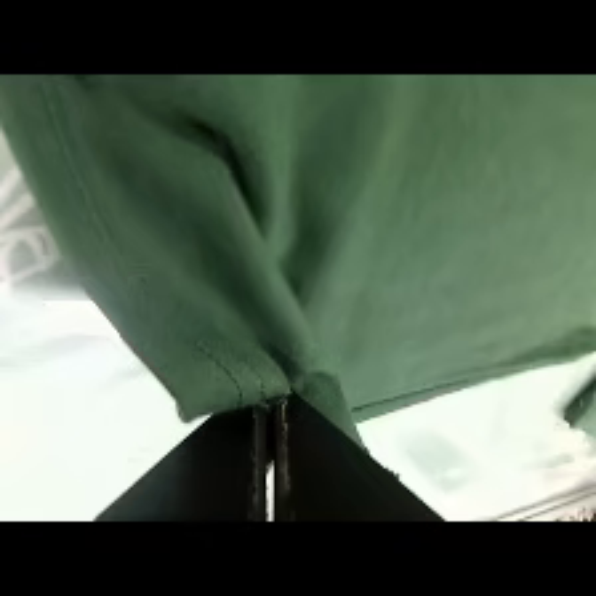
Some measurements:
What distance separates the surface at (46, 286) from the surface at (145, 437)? 2.8 inches.
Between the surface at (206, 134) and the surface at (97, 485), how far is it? 4.7 inches.
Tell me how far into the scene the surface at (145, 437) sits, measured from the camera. 7.8 inches.
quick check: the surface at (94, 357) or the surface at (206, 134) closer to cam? The surface at (206, 134).
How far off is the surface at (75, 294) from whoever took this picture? 6.0 inches.
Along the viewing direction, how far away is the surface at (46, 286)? 5.8 inches.
